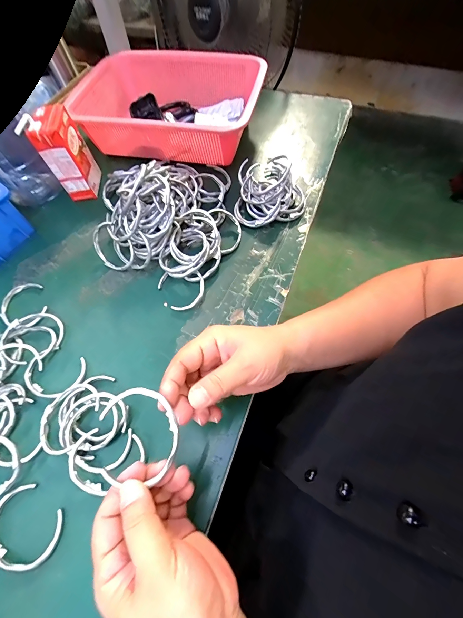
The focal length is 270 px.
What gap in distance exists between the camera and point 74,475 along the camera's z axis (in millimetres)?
253

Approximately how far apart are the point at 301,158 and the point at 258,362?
14.57 inches

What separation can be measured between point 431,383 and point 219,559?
0.619 feet

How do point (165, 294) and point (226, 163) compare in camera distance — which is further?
point (226, 163)

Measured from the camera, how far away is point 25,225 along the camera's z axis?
0.402 m

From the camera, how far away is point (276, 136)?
1.646 feet

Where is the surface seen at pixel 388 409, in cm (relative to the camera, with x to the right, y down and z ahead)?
(10.8, 6.9, 18.9)

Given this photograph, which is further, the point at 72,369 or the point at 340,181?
the point at 340,181

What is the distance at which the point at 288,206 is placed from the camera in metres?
0.397

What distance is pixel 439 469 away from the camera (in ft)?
0.486

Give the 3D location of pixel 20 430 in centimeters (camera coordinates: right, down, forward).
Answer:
(-21.9, 12.5, 28.4)

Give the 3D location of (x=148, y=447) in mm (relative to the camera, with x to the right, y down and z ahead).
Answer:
(-83, 139, 276)

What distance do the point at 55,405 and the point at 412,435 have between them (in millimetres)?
320

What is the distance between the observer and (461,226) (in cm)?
135.6

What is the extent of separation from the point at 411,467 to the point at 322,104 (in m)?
0.628

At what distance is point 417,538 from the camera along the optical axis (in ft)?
0.444

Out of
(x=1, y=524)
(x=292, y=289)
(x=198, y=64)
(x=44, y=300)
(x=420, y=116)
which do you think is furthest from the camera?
(x=420, y=116)

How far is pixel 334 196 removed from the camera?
144.7 centimetres

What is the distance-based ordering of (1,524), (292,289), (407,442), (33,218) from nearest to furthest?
(407,442), (1,524), (33,218), (292,289)

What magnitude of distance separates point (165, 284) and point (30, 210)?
0.279 metres

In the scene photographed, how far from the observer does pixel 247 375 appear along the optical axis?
0.719ft

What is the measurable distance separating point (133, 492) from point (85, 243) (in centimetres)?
34.2

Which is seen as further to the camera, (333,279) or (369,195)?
(369,195)
